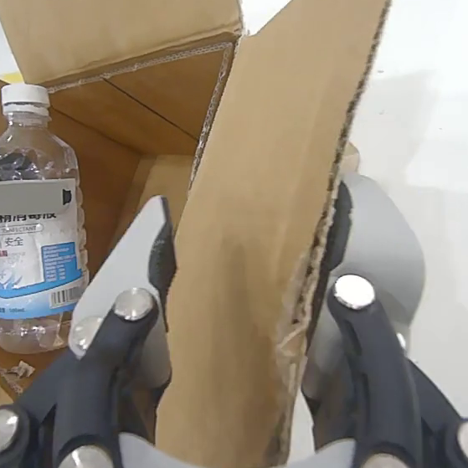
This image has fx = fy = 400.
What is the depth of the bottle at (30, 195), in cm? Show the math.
Actual size ≈ 18.9 cm
Endpoints: (21, 84), (43, 351)
Size in pixels = √((43 − 21)² + (351 − 84)²) = 268 px
Depth = focal length × actual size / size in pixels = 400 × 18.9 / 268 = 28.2 cm
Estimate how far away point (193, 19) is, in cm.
21.0
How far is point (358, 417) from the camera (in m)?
0.066
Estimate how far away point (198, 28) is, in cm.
21.1
